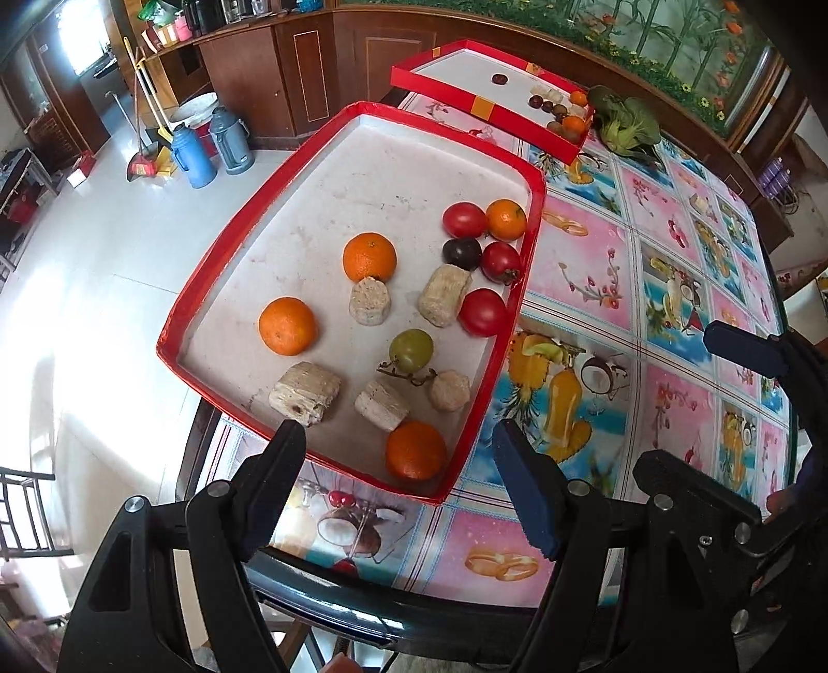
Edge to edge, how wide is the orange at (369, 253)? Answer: 3.5 cm.
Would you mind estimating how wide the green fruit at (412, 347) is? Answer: 2.7 cm.
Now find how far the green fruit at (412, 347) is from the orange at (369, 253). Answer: 6.5 cm.
